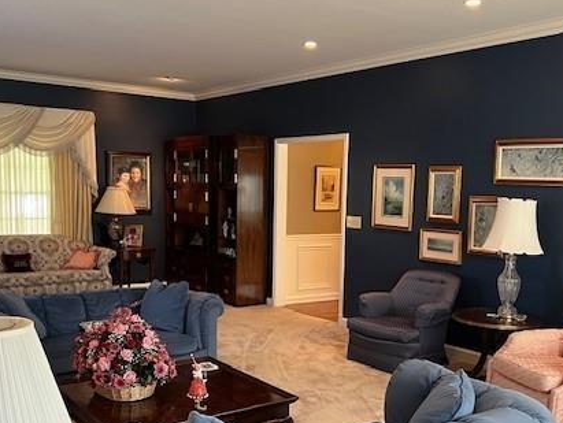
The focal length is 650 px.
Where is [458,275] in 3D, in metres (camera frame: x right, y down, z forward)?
(1.63, 0.59, 5.89)

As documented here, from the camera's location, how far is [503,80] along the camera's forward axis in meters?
5.57

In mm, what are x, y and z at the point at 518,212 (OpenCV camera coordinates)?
(1795, 11, 4867)

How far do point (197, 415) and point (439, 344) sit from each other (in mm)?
3795

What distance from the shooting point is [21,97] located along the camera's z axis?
8.41m

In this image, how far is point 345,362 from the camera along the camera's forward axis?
18.7 ft

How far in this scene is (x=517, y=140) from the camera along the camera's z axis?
5429 millimetres

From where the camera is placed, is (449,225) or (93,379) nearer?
(93,379)

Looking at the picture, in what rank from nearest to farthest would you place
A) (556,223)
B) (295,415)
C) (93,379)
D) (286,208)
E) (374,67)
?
1. (93,379)
2. (295,415)
3. (556,223)
4. (374,67)
5. (286,208)

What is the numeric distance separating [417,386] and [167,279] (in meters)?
6.93

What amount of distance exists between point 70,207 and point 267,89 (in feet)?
9.86

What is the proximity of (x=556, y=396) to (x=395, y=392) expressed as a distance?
1.37 metres

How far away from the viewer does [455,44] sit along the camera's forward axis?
5.89m

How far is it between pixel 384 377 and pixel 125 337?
2594 millimetres

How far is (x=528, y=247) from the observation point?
4832mm

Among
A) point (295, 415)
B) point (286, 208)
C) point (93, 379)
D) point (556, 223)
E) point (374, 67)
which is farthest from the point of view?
point (286, 208)

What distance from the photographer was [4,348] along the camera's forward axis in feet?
4.14

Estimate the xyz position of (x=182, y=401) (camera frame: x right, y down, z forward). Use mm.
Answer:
(-536, 1034, 3466)

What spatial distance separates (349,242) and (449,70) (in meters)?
2.17

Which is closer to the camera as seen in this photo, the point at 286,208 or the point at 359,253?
the point at 359,253

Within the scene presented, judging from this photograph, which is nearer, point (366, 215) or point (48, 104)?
point (366, 215)

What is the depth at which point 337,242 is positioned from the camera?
30.0 feet

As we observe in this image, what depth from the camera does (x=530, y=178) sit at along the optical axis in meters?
5.32
